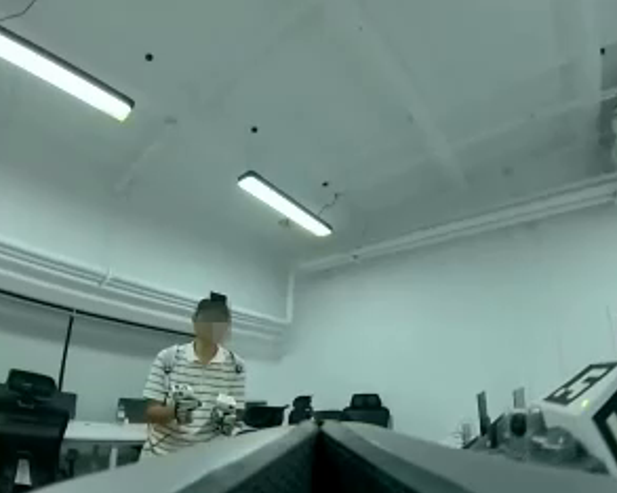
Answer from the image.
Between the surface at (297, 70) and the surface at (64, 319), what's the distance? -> 10.4 feet
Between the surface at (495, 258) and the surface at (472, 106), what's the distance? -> 5.1 feet
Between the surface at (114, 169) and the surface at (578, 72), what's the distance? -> 15.2 feet
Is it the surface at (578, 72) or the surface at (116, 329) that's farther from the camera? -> the surface at (116, 329)
